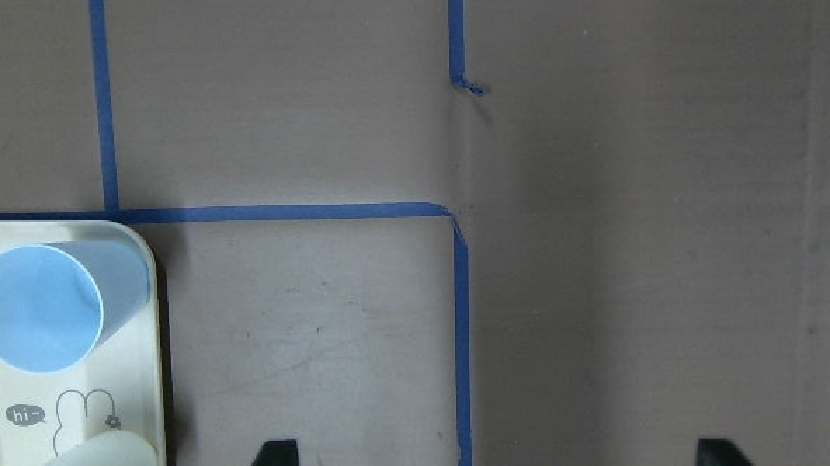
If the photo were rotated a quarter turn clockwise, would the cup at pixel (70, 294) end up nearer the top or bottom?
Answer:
top
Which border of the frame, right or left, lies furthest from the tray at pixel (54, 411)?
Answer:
right
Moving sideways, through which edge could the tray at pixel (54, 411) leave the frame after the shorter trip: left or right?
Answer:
left
